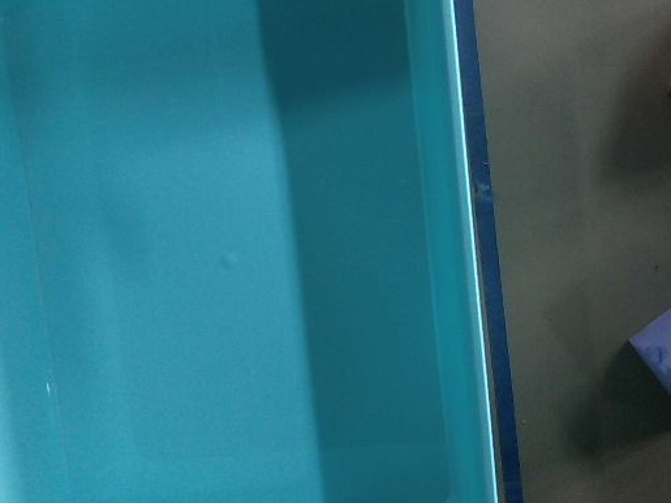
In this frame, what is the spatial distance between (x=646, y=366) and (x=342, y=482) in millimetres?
183

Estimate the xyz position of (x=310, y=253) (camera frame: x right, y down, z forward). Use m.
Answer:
(-0.014, 0.001, 0.337)

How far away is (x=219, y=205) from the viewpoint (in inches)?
13.31

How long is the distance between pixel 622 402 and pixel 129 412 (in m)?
0.279

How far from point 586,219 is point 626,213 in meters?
0.021

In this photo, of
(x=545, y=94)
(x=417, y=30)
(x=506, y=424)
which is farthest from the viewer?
(x=506, y=424)

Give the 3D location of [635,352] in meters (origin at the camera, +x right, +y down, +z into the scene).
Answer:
(0.165, 0.056, 0.330)

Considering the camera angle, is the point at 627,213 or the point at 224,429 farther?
the point at 224,429

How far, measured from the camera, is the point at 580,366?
0.334 metres

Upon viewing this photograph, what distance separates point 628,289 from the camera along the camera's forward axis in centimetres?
32.6

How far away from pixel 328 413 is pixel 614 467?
163mm

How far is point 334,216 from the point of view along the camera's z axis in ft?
1.095

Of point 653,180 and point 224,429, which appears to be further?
point 224,429

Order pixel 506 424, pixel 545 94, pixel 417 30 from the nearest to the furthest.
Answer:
pixel 417 30
pixel 545 94
pixel 506 424

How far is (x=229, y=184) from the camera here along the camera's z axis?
33.6cm

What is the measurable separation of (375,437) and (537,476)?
9.4cm

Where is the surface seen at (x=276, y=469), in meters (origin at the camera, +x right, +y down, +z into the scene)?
(-0.034, 0.125, 0.353)

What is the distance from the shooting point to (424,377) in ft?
1.117

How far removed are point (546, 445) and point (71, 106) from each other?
1.068 feet

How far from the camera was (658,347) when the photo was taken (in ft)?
1.003

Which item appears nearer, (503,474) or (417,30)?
(417,30)

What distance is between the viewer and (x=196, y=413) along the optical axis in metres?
0.353

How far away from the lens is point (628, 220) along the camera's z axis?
0.322 meters
